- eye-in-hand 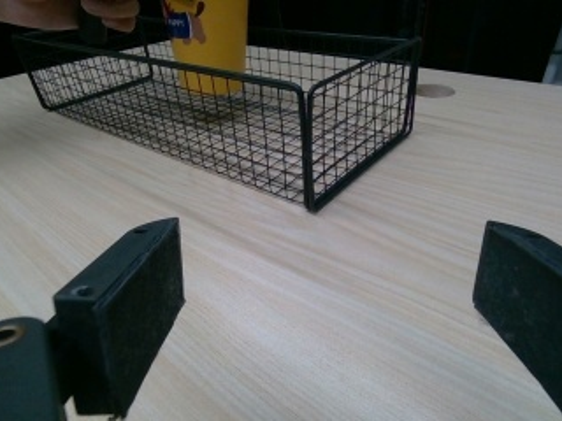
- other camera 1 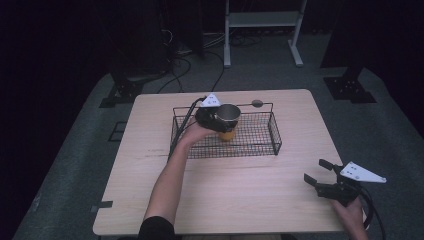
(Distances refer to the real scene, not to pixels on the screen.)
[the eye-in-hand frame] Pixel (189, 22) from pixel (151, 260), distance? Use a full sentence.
The distance separating pixel (189, 22) and pixel (151, 260) is roughly 10.8 in.

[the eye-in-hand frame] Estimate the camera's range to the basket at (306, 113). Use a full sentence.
From where the picture was taken, the basket at (306, 113) is about 7.9 in away.

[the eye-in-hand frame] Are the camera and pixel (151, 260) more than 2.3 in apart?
yes

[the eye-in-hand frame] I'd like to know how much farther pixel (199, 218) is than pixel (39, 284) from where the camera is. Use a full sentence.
With pixel (39, 284) set to zero depth, pixel (199, 218) sits at 1.6 in.

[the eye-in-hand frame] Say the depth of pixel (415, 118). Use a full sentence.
The distance between the camera and pixel (415, 118) comes out to 13.8 in.

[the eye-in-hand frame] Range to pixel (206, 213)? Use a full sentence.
Pixel (206, 213) appears at a camera distance of 9.6 in.

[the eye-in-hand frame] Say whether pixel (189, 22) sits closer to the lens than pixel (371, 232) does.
no

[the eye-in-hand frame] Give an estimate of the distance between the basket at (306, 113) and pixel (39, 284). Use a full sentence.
Pixel (39, 284) lies at a distance from the basket at (306, 113) of about 6.5 in.

